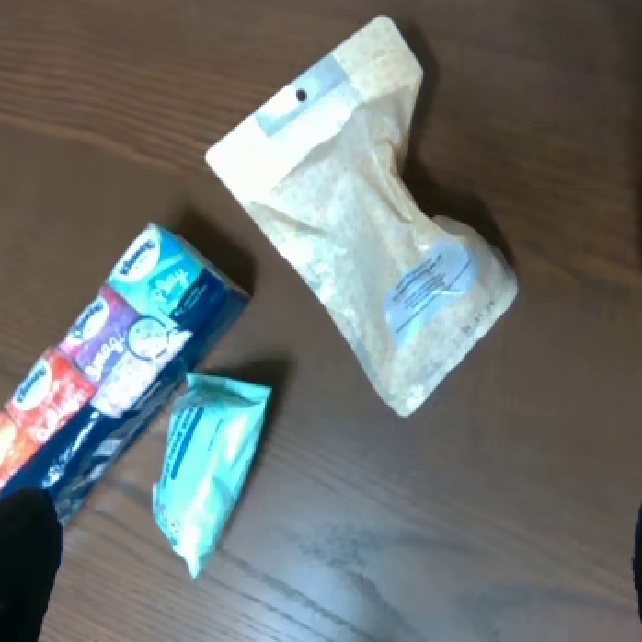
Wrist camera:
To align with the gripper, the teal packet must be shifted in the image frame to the right.
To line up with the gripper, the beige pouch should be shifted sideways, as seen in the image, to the left.
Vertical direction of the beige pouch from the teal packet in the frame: up
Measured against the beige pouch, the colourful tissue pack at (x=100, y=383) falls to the left in the image.
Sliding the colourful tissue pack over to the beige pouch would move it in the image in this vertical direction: up.
